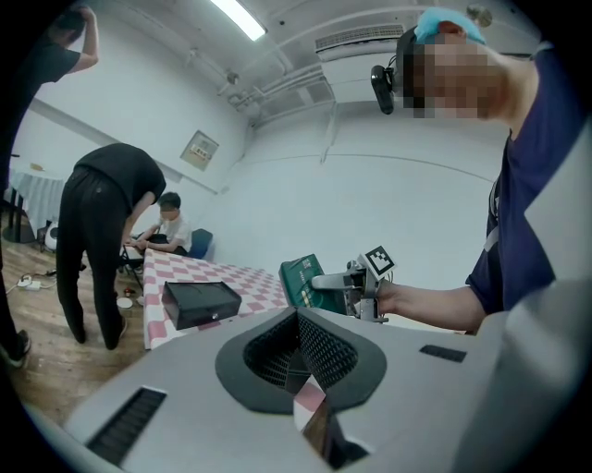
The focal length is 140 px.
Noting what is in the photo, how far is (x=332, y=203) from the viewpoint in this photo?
3.842ft

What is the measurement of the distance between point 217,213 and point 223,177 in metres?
0.671

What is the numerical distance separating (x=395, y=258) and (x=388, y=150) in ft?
3.207

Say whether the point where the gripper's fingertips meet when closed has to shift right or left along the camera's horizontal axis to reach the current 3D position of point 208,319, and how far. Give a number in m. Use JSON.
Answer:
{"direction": "left", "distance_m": 0.279}

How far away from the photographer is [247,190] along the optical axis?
1.869 meters

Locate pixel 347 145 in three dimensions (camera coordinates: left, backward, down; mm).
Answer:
(-537, -1243, -951)

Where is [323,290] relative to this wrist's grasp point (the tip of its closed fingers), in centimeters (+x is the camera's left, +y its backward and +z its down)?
(-4.3, -13.3, 4.4)

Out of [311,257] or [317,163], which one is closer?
[311,257]

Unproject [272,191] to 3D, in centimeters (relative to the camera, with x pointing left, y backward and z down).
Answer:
(27.0, -158.9, -53.8)

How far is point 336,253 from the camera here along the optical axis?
3.458 ft

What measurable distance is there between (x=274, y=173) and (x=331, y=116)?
1.002 meters

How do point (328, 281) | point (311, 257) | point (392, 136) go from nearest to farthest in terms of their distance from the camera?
point (328, 281) → point (311, 257) → point (392, 136)

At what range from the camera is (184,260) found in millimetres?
724

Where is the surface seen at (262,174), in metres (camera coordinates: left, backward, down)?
(0.455, -1.798, -0.870)

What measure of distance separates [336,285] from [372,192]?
41.48 inches

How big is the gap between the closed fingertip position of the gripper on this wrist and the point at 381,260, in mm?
219

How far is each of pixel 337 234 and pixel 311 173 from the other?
0.725 meters

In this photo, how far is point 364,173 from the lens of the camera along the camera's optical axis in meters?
1.084

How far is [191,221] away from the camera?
202.1 cm

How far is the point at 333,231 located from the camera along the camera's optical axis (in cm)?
110.8

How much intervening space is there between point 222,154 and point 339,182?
6.936 ft

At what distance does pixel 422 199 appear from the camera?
2.662 ft

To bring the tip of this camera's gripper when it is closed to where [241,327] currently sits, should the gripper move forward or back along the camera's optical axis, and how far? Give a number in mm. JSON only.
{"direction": "back", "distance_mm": 38}

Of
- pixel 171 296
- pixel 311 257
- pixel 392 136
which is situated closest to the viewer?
pixel 311 257

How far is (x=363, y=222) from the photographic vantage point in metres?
1.004

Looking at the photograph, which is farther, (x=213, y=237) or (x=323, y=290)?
(x=213, y=237)

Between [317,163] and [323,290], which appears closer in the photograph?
[323,290]
